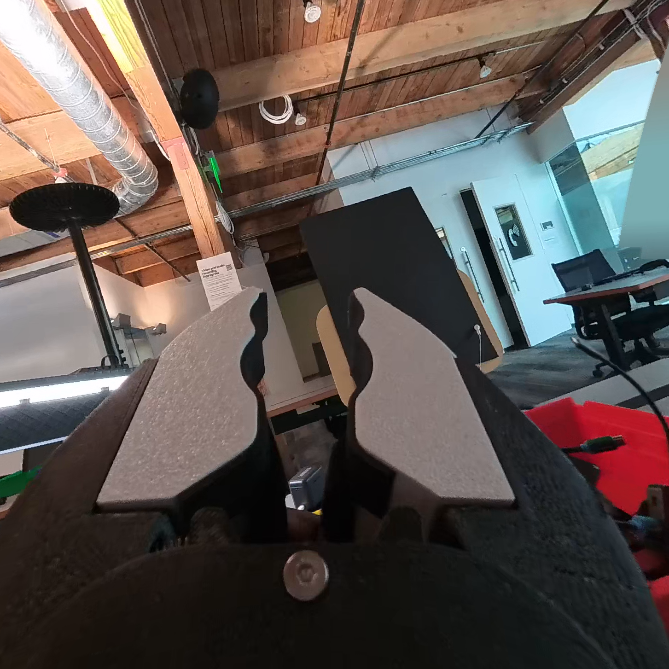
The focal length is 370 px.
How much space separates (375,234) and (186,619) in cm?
84.4

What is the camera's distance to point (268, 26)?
9.121 ft

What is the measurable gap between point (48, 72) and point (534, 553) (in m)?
2.480

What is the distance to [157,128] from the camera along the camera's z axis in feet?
8.525

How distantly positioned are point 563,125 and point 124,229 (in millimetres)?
5985

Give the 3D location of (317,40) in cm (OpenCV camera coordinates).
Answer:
(-16.3, -255.8, 309.2)

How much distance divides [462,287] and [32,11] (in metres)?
2.050

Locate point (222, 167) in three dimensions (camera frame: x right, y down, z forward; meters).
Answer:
(-1.348, -1.994, 4.208)

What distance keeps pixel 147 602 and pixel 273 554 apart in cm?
1.7

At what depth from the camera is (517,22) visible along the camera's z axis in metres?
3.451

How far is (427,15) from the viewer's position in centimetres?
329.1

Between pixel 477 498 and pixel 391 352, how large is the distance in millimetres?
40

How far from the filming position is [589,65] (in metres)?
4.402

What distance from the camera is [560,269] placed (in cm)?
316.4

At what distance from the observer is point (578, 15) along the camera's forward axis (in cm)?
356.9

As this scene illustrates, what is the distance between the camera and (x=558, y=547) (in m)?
0.060

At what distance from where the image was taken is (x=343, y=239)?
2.740 feet

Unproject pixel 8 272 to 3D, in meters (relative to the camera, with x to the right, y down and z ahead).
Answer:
(-4.080, -0.793, 4.303)
